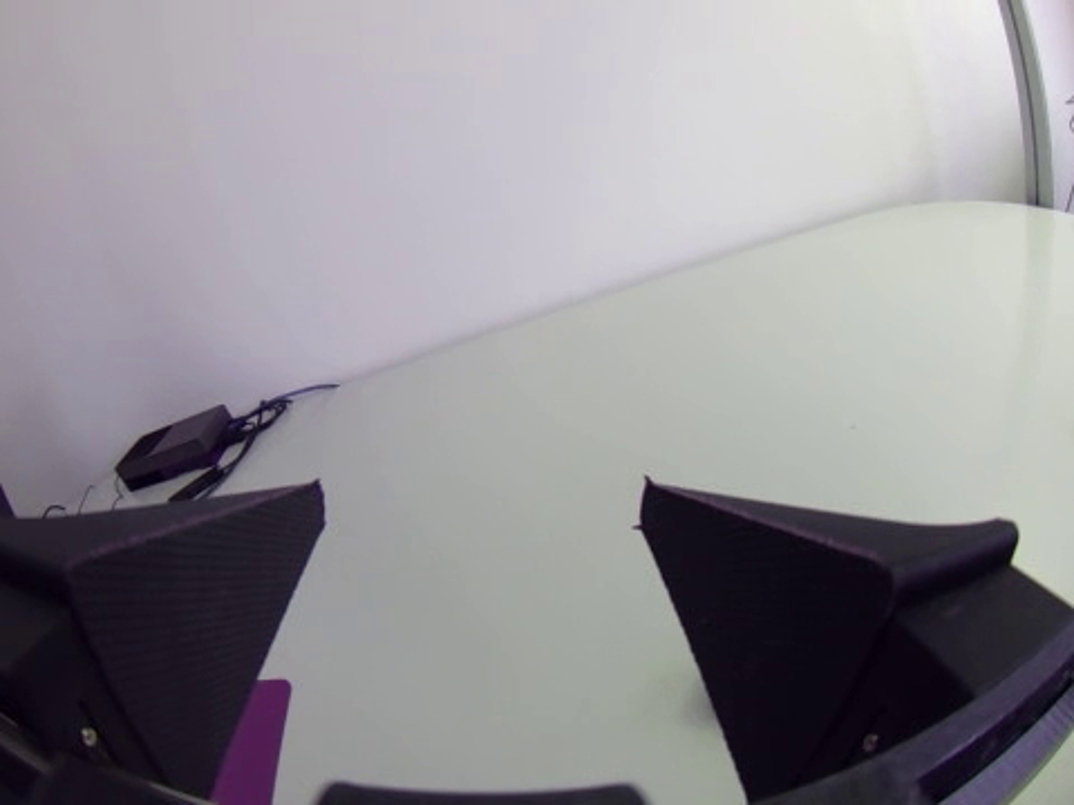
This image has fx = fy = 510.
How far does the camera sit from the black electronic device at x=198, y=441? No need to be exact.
~72 centimeters
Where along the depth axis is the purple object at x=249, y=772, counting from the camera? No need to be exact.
~25 centimeters
